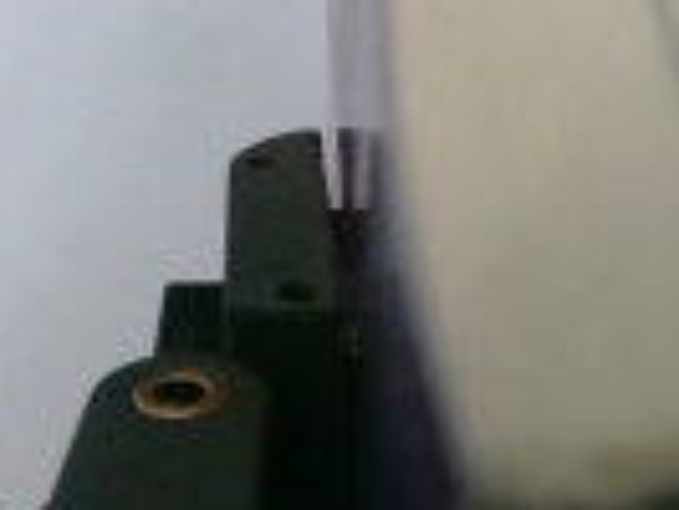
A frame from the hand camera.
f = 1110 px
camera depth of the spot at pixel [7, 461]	31.8cm
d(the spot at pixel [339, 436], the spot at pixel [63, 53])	36.4cm
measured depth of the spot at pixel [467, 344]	4.6cm
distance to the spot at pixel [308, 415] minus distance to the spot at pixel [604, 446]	4.2cm
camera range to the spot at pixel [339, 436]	8.7cm
